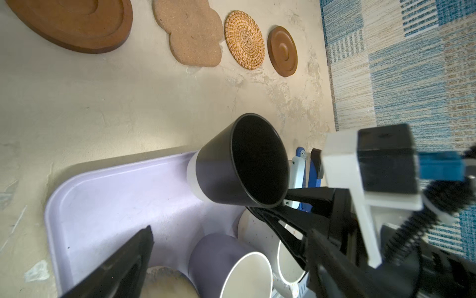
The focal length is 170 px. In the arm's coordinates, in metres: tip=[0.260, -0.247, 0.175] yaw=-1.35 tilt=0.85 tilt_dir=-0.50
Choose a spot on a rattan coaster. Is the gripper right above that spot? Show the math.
Rattan coaster: at (243, 36)
Spot straight below the gripper: (154, 200)
Gap right in the picture ≈ 0.148 m
Gap up in the picture ≈ 0.281 m
Picture right, in the arm's axes = (cos(yaw), sin(yaw)) = (cos(-1.35), sin(-1.35)) = (0.219, -0.976)
Picture up, in the arm's axes = (-sin(yaw), cos(yaw)) = (0.976, 0.219)
Move = gap right × picture right + gap up × picture up = 0.148 × (0.219, -0.976) + 0.281 × (0.976, 0.219) = (0.307, -0.083) m
New position = tip + move = (0.260, -0.247) + (0.307, -0.083) = (0.567, -0.330) m
Distance to move = √(0.307² + (-0.083)²) = 0.318 m
Lined up (within 0.02 m)? 0.318 ≥ 0.02, so no
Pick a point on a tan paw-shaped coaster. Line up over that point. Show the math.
Tan paw-shaped coaster: at (187, 19)
Spot straight below the gripper: (154, 200)
Gap right in the picture ≈ 0.030 m
Gap up in the picture ≈ 0.254 m
Picture right, in the arm's axes = (cos(yaw), sin(yaw)) = (cos(-1.35), sin(-1.35)) = (0.219, -0.976)
Picture up, in the arm's axes = (-sin(yaw), cos(yaw)) = (0.976, 0.219)
Move = gap right × picture right + gap up × picture up = 0.030 × (0.219, -0.976) + 0.254 × (0.976, 0.219) = (0.254, 0.026) m
New position = tip + move = (0.260, -0.247) + (0.254, 0.026) = (0.514, -0.221) m
Distance to move = √(0.254² + 0.026²) = 0.255 m
Lined up already (within 0.02 m)? 0.255 ≥ 0.02, so no
